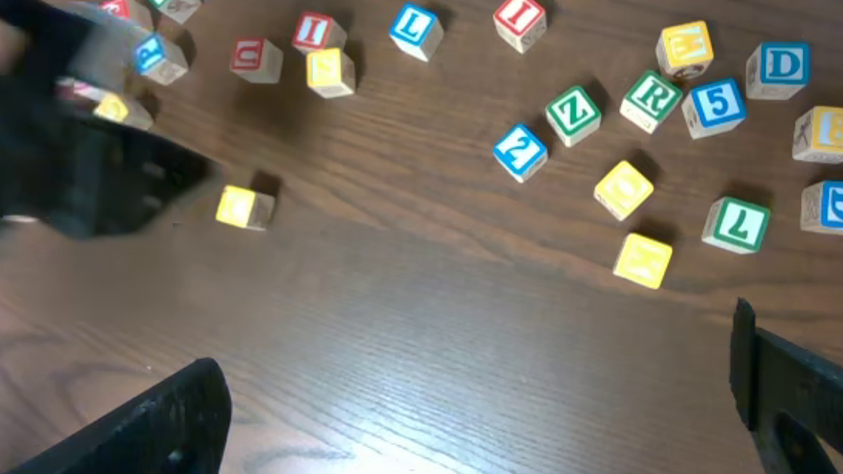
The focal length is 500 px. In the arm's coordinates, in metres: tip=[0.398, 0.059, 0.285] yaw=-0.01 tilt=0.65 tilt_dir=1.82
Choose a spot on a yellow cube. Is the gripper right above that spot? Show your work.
Yellow cube: pixel (644, 256)
Spot straight below the gripper: (539, 323)
Error right in the picture ≈ 0.075 m
Error up in the picture ≈ 0.047 m
Picture right, in the arm's axes = (cos(yaw), sin(yaw)) = (cos(-0.01), sin(-0.01)) = (1.000, -0.010)
Picture up, in the arm's axes = (-sin(yaw), cos(yaw)) = (0.010, 1.000)
Move = error right × picture right + error up × picture up = 0.075 × (1.000, -0.010) + 0.047 × (0.010, 1.000) = (0.075, 0.046) m
New position = tip + move = (0.398, 0.059) + (0.075, 0.046) = (0.473, 0.105) m
Distance to move = √(0.075² + 0.046²) = 0.088 m
Lined up (within 0.02 m)? 0.088 ≥ 0.02, so no
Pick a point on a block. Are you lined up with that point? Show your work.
Block: pixel (829, 128)
Spot straight below the gripper: (539, 323)
Error right in the picture ≈ 0.197 m
Error up in the picture ≈ 0.129 m
Picture right, in the arm's axes = (cos(yaw), sin(yaw)) = (cos(-0.01), sin(-0.01)) = (1.000, -0.010)
Picture up, in the arm's axes = (-sin(yaw), cos(yaw)) = (0.010, 1.000)
Move = error right × picture right + error up × picture up = 0.197 × (1.000, -0.010) + 0.129 × (0.010, 1.000) = (0.198, 0.127) m
New position = tip + move = (0.398, 0.059) + (0.198, 0.127) = (0.596, 0.186) m
Distance to move = √(0.198² + 0.127²) = 0.235 m
Lined up (within 0.02 m)? 0.235 ≥ 0.02, so no
